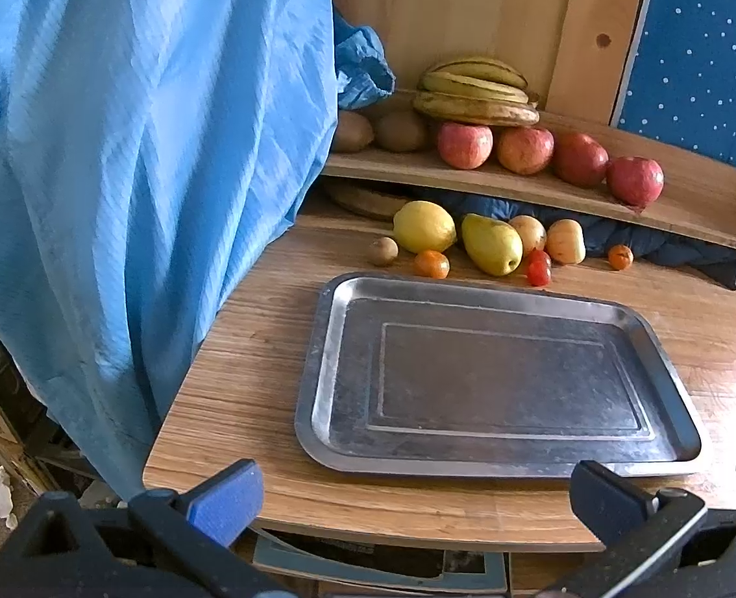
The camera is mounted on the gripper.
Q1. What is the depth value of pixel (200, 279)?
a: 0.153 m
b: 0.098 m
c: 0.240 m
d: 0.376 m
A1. d: 0.376 m

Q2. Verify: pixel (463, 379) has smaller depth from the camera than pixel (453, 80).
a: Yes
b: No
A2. a: Yes

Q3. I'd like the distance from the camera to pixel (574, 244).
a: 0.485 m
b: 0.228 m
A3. a: 0.485 m

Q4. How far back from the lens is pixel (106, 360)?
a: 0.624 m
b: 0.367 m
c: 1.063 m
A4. b: 0.367 m

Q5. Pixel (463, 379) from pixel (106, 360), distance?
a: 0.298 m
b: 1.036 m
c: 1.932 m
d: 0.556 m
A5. a: 0.298 m

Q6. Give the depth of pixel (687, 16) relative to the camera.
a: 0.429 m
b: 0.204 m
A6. a: 0.429 m

